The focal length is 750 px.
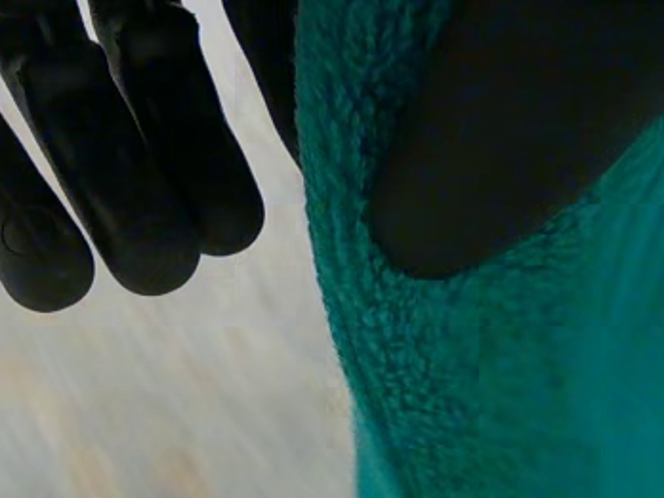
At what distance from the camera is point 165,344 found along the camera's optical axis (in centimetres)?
48.2

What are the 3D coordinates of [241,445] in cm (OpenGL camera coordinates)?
(-5.8, -12.6, -46.9)

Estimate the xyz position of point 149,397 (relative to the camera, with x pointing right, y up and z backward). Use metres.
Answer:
(-0.118, -0.097, -0.472)

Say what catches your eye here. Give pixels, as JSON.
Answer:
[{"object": "cloth", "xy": [579, 468]}]

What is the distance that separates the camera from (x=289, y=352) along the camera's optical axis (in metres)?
0.491

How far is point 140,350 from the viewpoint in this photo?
479mm

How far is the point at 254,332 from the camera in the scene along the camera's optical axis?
0.492 metres

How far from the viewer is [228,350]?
1.595 feet

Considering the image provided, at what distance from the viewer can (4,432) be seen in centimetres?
45.5

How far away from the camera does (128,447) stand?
462mm

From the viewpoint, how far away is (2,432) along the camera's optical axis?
0.455m

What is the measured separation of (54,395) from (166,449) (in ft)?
0.268
